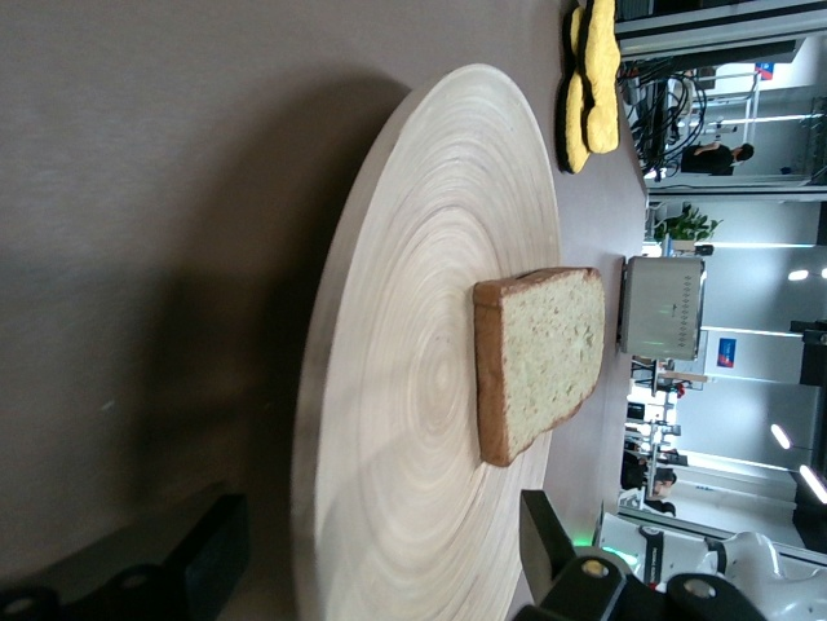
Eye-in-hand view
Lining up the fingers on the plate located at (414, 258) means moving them 0.9 centimeters right and 8.2 centimeters up.
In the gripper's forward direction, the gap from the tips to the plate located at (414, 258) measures 6.0 centimeters.
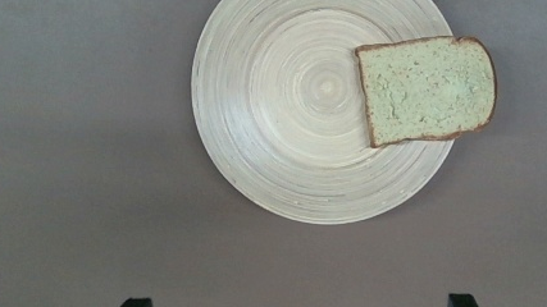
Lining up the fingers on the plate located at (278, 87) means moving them 5.5 centimeters left and 6.1 centimeters up.
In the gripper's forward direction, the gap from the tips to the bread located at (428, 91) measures 37.3 centimeters.
